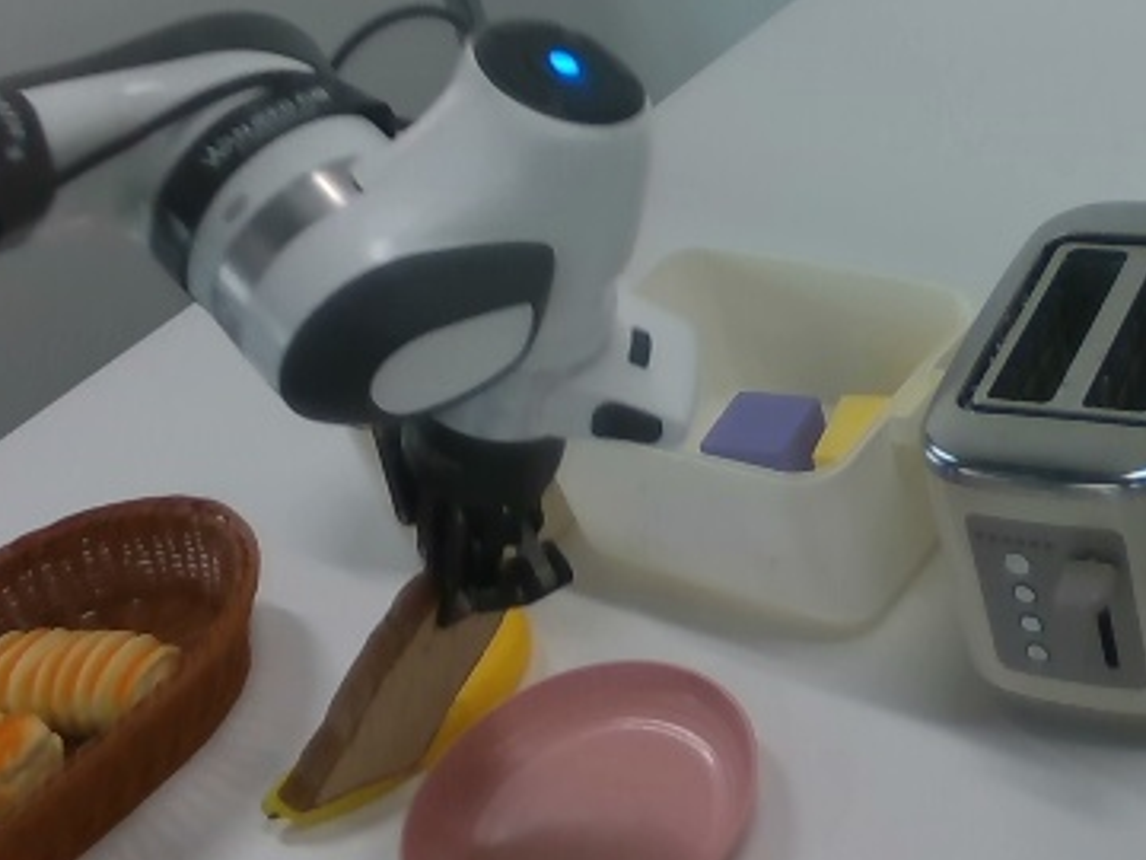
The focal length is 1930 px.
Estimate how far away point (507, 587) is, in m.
0.908
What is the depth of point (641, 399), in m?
0.835
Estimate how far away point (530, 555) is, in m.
0.902
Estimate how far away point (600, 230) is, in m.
0.762
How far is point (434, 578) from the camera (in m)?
0.972
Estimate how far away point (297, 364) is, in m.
0.701
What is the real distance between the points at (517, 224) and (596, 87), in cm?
6.1
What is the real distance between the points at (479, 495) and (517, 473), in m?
0.021
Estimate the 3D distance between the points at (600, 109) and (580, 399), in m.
0.149
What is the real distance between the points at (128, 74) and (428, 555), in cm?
31.8
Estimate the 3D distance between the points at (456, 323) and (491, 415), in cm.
12.0
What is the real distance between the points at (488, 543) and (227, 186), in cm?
25.8
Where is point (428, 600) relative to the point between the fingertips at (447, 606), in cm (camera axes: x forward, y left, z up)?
-0.7, 0.8, 0.4
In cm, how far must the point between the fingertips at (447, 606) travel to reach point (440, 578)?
2.1
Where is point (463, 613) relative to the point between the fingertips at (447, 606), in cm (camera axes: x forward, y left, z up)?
-2.5, -1.3, 0.1
